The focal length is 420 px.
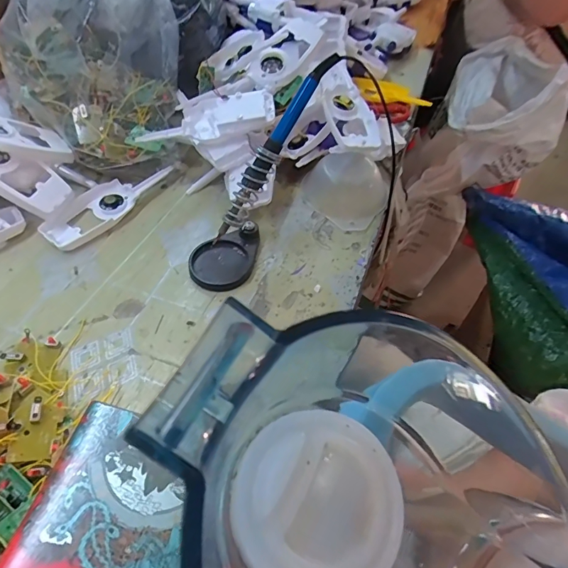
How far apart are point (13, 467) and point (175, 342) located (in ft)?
0.51

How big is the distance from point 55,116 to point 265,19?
0.32m

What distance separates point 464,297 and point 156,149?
1000 millimetres

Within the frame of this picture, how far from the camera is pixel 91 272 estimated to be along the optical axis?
447mm

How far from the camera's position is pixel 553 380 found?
71.7cm

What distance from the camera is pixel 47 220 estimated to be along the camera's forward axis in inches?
18.44

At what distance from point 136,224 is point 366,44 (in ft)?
1.71

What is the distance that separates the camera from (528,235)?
81.9cm

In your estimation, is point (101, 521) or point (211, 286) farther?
point (211, 286)

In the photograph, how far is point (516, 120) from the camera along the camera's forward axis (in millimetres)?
735

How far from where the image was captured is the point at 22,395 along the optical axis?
1.130 feet

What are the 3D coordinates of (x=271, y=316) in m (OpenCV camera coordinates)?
(-0.012, 0.032, 0.420)

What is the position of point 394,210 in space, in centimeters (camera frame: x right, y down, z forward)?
(18.5, -12.3, 70.2)

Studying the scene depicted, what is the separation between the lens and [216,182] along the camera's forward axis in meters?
0.54

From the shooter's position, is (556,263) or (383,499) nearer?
(383,499)

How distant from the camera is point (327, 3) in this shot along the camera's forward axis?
2.379 ft

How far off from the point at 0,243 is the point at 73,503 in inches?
13.70

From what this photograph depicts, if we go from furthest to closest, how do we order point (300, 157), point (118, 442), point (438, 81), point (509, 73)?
point (438, 81) > point (509, 73) > point (300, 157) > point (118, 442)

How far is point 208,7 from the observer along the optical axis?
1.866ft

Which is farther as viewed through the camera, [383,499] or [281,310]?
[281,310]

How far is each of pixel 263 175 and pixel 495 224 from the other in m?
0.63

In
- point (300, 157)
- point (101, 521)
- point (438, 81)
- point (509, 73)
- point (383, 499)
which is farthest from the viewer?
point (438, 81)

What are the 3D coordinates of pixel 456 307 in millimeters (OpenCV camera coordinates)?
(508, 68, 1235)
